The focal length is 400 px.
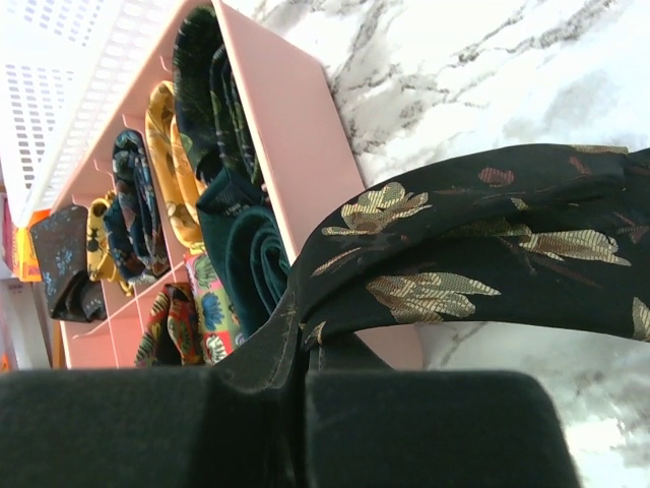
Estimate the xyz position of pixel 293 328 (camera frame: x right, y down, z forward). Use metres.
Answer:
(-0.009, 0.021, 0.103)

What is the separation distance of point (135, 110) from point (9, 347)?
0.539 m

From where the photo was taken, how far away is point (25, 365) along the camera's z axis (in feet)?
1.920

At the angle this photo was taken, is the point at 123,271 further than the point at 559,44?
Yes

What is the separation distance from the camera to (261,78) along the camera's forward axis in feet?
0.609

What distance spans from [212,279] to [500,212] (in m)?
0.146

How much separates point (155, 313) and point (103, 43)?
161 millimetres

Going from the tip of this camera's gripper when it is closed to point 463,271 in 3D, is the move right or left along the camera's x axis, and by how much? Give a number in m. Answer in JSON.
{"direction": "right", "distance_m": 0.045}

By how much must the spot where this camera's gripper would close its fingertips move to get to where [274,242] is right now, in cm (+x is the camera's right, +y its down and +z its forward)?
(-1.9, -2.1, 3.9)

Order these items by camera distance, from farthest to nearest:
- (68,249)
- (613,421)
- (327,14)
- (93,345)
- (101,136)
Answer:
(93,345) > (68,249) > (101,136) > (327,14) > (613,421)

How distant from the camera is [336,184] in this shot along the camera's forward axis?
8.03 inches

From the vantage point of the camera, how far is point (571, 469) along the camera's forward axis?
0.030 metres

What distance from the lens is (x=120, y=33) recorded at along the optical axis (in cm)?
23.8

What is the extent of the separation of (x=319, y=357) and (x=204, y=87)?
187 mm

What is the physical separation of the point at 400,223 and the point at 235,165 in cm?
11.8

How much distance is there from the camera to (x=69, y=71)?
46.5 cm

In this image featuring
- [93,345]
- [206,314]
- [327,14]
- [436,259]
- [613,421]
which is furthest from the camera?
[93,345]

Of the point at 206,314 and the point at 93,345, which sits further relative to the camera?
the point at 93,345

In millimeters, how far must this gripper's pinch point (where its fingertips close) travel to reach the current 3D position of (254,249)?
54

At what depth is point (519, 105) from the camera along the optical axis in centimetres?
17.9

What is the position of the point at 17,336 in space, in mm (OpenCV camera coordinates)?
(-472, 137, 599)

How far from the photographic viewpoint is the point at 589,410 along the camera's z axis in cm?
16.5

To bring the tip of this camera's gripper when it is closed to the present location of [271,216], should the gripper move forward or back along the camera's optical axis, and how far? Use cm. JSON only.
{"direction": "forward", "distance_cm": 2.3}

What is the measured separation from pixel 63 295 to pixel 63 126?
5.45 inches

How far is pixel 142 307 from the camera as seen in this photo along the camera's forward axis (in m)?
0.278

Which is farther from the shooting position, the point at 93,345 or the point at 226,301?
the point at 93,345

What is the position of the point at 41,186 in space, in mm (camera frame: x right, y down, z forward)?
(-244, -51, 336)
